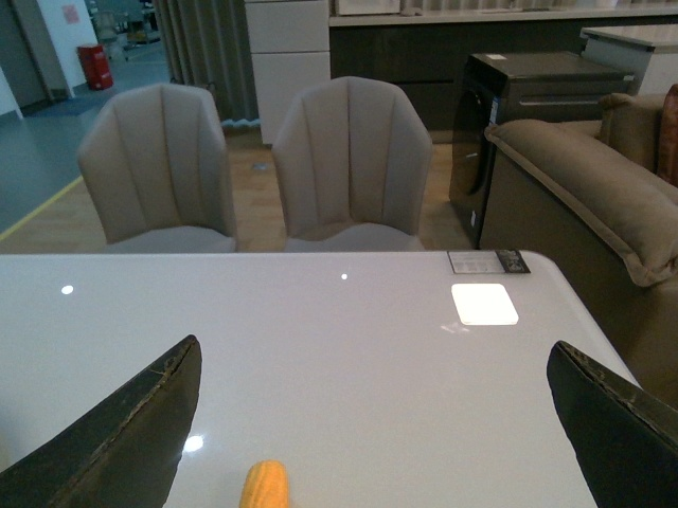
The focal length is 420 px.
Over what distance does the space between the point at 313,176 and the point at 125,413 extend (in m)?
1.234

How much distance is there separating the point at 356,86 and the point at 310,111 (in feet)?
0.477

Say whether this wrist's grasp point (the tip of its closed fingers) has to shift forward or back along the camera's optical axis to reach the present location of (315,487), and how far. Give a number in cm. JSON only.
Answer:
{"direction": "forward", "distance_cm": 33.4}

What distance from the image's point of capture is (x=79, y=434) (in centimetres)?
6.8

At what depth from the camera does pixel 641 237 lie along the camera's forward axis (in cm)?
99.3

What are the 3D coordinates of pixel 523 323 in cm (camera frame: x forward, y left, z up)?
(65.8, -28.9, -10.1)

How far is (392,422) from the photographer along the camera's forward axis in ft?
1.662

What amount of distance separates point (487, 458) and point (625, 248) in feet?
2.671

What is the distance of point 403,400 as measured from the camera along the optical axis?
53.4 centimetres

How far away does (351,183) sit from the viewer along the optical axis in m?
1.318

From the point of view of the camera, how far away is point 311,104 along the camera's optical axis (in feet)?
3.877

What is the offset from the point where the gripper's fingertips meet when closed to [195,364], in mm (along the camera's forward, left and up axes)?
(-5, 41, -2)

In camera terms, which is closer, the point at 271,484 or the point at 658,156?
the point at 271,484

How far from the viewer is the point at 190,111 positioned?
120.4 centimetres

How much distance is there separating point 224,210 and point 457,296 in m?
0.858

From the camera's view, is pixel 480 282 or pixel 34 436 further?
pixel 480 282

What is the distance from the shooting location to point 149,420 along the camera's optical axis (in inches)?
3.01

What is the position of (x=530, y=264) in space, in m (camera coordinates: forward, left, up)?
(0.799, -0.362, -0.010)

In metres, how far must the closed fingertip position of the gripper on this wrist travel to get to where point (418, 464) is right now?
0.420

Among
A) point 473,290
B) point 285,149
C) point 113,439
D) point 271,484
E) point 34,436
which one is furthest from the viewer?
point 285,149

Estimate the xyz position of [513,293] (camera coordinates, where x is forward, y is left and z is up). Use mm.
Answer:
(721, -298, -60)

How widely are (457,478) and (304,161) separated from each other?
968 mm

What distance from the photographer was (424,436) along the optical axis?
1.605ft

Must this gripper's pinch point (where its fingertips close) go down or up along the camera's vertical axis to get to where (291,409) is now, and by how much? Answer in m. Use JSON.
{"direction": "down", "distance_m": 0.164}

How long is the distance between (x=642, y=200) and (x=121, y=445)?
1267mm

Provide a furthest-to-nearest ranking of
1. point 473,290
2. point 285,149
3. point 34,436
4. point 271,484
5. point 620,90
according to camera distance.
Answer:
point 620,90 > point 285,149 > point 473,290 > point 34,436 > point 271,484

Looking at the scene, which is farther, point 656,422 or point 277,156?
point 277,156
